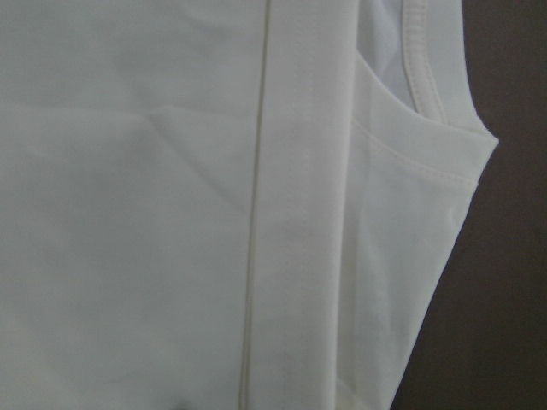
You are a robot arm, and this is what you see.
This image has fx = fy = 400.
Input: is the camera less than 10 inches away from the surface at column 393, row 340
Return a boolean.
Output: true
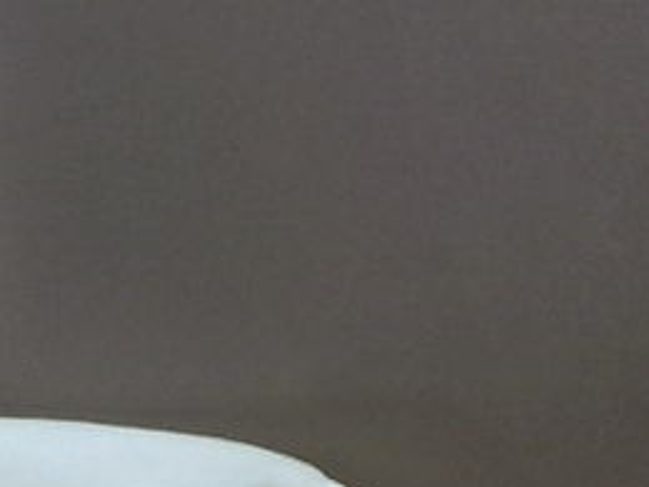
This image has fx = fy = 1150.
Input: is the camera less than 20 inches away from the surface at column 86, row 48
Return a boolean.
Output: true
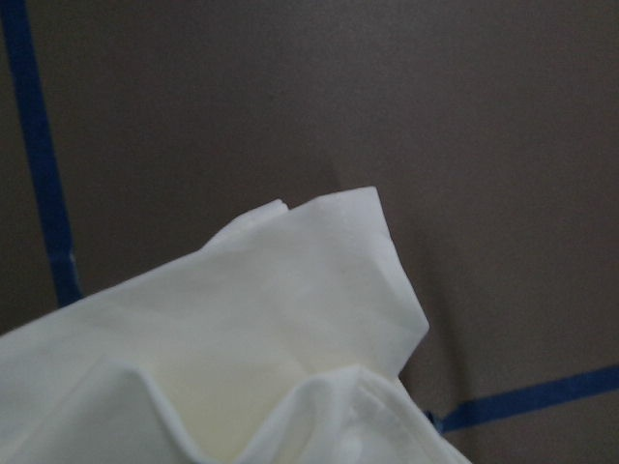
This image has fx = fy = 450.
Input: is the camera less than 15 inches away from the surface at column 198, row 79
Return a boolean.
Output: true
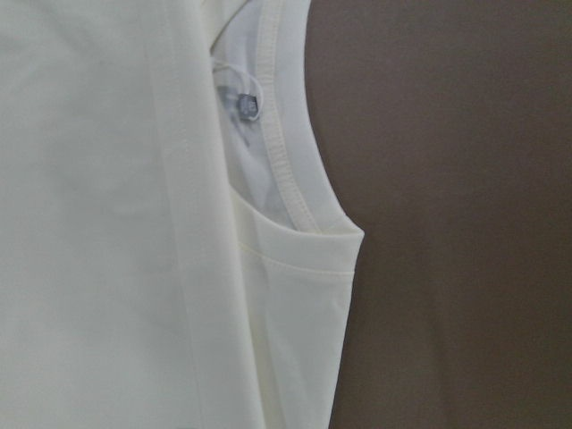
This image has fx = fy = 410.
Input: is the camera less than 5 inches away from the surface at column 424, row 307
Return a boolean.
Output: false
